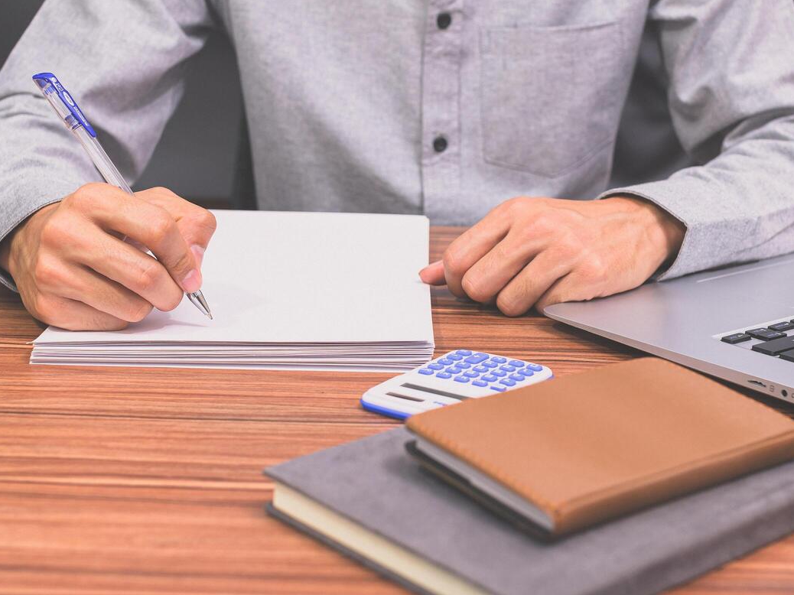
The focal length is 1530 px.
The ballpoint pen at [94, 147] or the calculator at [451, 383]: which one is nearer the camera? The calculator
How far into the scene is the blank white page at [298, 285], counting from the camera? 851 millimetres
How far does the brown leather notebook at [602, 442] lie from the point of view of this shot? 602 millimetres
